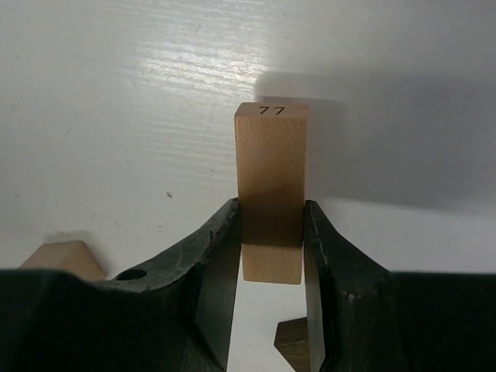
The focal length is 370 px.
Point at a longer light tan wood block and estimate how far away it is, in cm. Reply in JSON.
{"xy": [271, 130], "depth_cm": 12.0}
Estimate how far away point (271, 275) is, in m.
0.15
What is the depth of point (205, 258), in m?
0.09
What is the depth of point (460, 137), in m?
0.14
